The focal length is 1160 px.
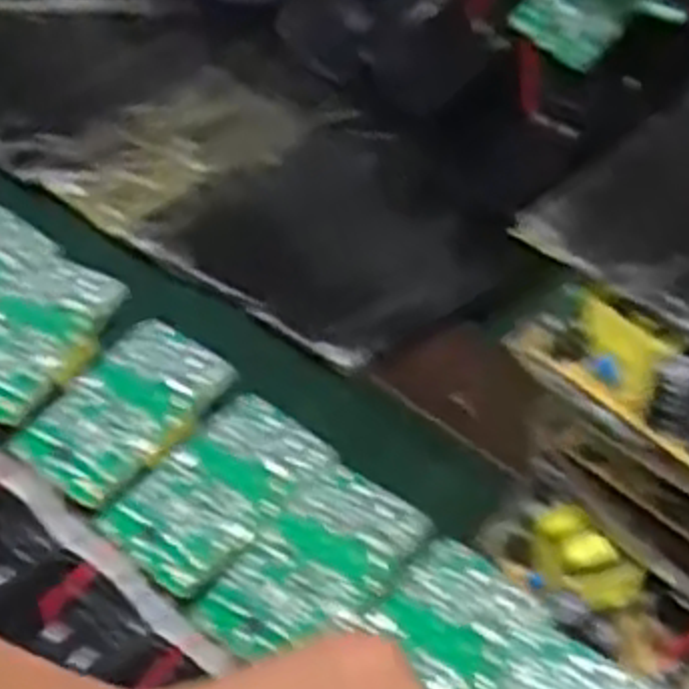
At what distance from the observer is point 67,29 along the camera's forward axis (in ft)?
2.081

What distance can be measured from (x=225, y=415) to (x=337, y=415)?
112 millimetres

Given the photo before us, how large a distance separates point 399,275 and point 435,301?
1.00 inches

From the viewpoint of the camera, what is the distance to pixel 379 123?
1.788ft

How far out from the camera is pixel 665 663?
350mm

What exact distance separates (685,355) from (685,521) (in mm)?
72

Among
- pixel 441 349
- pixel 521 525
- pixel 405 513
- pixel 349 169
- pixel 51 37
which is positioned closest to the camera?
pixel 405 513

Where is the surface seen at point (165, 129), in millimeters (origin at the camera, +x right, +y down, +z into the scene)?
(-85, -101, 567)

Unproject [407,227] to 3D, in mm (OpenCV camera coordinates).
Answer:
(27, -49, 507)

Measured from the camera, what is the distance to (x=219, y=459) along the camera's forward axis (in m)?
0.339

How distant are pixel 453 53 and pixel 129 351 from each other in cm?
24.4

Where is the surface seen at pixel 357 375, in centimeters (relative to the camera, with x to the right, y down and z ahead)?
(0.5, 1.2, 45.4)

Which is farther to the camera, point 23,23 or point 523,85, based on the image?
point 23,23

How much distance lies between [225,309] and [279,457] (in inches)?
5.80

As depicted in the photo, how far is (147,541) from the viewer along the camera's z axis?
1.062 ft

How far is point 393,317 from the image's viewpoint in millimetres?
475

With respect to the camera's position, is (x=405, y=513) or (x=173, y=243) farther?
(x=173, y=243)

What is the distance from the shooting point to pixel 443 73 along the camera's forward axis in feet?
1.758

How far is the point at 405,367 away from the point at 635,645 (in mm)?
156

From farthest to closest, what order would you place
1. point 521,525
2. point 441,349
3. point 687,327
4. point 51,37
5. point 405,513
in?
point 51,37 → point 441,349 → point 521,525 → point 405,513 → point 687,327

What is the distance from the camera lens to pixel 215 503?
0.329 meters

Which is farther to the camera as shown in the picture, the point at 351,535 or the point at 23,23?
the point at 23,23

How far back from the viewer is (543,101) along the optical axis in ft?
1.667
